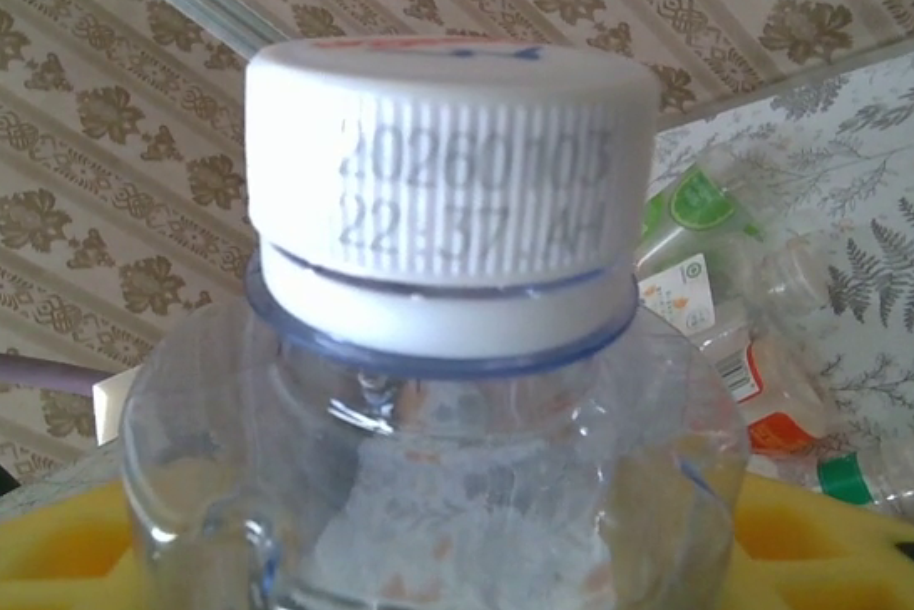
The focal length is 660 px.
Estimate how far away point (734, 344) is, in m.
0.38
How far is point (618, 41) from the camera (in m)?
0.61
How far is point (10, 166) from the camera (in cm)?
66.6
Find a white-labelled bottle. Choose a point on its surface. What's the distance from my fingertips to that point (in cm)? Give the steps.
Where the fingertips would meet: at (426, 475), depth ≈ 9.3 cm
White-labelled bottle: at (760, 369), depth ≈ 34.5 cm
Forward = object depth - fingertip depth = 34.5 - 9.3 = 25.2 cm
Right of the fingertips ≈ 18.1 cm
Down from the fingertips ≈ 4.1 cm
Distance = sqrt(forward^2 + right^2 + down^2) = sqrt(25.2^2 + 18.1^2 + 4.1^2) = 31.3 cm
